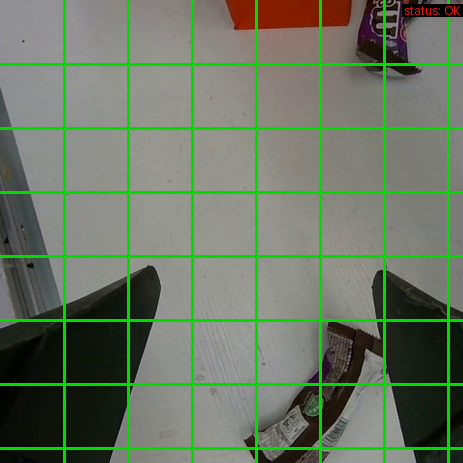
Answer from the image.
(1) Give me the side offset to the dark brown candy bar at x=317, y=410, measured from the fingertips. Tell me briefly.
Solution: That's 1.3 inches to the right.
